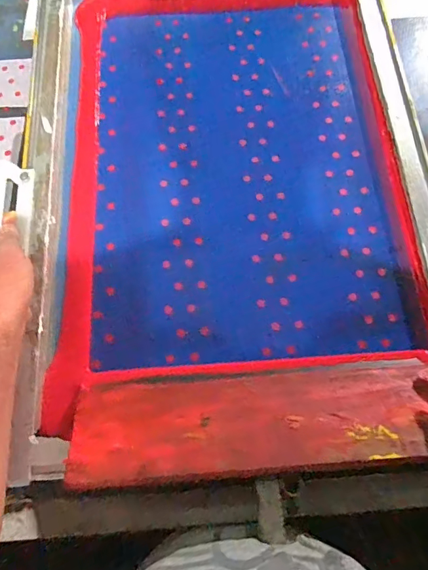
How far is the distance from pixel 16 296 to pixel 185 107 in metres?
0.347

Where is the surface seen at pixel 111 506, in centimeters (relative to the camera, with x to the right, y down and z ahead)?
(-10.7, 22.8, 46.0)

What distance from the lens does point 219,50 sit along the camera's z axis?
0.600 metres

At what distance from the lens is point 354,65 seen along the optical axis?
58.5 centimetres

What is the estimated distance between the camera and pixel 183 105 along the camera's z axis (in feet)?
1.875

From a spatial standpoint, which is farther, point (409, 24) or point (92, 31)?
point (409, 24)

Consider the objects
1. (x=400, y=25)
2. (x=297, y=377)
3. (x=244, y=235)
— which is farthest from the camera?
(x=400, y=25)

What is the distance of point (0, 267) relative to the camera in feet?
1.388

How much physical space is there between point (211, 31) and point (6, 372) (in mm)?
563

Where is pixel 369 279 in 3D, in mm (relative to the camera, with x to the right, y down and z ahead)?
(195, -10, 517)

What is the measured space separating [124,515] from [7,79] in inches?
25.42

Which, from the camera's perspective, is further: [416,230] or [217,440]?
[416,230]

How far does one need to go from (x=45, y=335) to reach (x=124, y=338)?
0.292 feet

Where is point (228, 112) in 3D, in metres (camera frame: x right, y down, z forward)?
(0.021, -0.252, 0.570)

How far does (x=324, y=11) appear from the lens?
0.621m

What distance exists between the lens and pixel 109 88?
57.4 centimetres

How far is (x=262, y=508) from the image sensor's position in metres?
0.432

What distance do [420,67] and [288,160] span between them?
316 mm

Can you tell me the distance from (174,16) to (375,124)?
360 millimetres

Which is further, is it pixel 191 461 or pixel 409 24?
pixel 409 24

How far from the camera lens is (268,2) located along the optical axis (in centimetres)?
62.4

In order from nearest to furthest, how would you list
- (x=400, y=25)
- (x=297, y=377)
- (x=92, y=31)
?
1. (x=297, y=377)
2. (x=92, y=31)
3. (x=400, y=25)

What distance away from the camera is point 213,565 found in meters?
0.385
